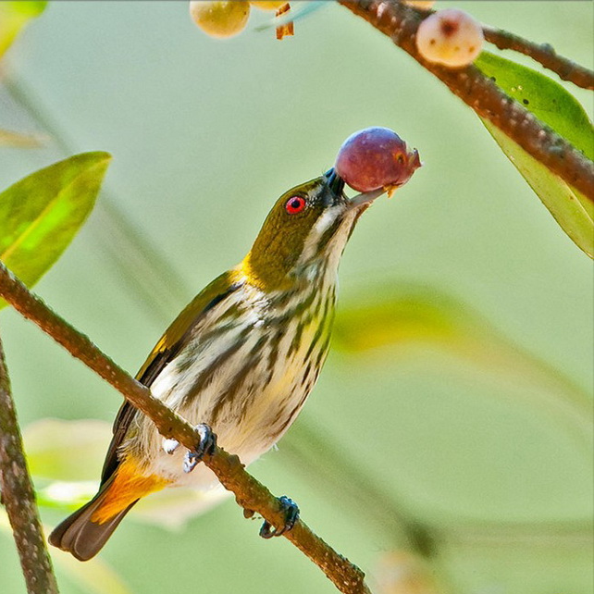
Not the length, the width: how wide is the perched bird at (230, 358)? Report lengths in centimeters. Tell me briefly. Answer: Best guess: 3.1 cm.
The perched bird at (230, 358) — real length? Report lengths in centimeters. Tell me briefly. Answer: 9.4 cm or so.
